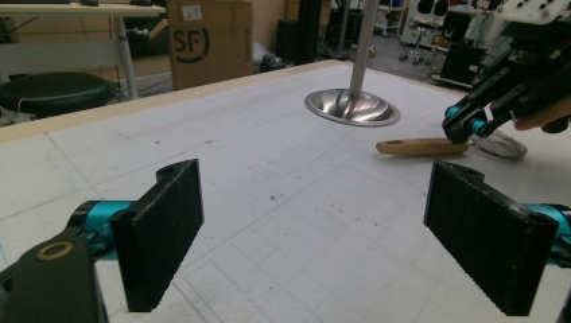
Prompt: Which is the more faraway one, the surface at <150, 94> or the wooden handle near <420, 147>?
A: the wooden handle near <420, 147> B: the surface at <150, 94>
Response: B

Prompt: Could you estimate how far the surface at <476, 72> is from the camera?
A: 730 centimeters B: 451 centimeters C: 278 centimeters D: 1183 centimeters
Response: C

Prompt: How much farther from the viewer is the surface at <101, 59> than the surface at <100, 158>?
A: 604 centimeters B: 288 centimeters C: 138 centimeters D: 1264 centimeters
Response: C

Prompt: the depth at the surface at <337, 268>?
A: 20 centimeters B: 10 centimeters C: 39 centimeters
Response: A

